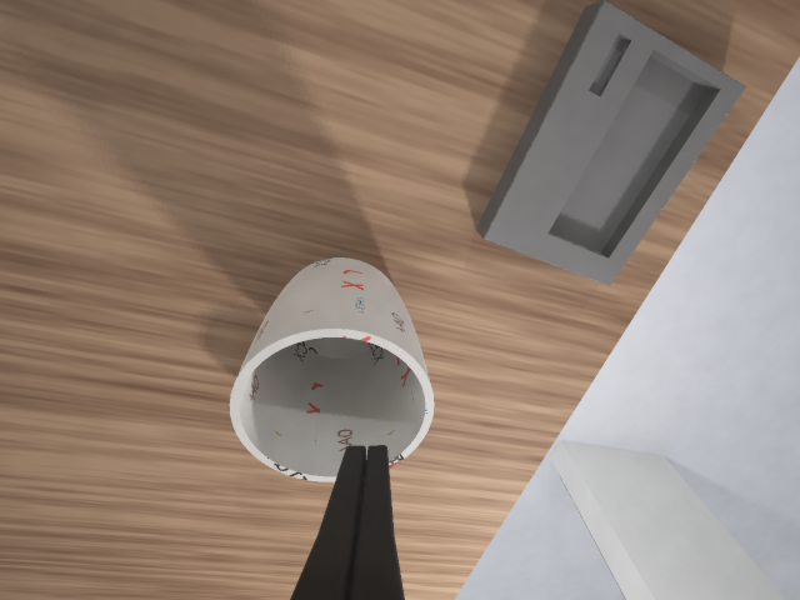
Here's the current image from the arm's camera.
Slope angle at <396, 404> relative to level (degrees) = 88°
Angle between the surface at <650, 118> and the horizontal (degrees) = 0°
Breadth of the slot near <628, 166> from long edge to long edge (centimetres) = 4cm
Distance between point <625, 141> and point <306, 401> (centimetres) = 21cm
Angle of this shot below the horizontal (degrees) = 62°
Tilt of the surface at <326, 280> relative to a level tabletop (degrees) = 86°
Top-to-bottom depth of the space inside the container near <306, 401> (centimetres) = 8cm
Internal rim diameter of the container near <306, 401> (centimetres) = 7cm
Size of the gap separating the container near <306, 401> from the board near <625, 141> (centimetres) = 5cm
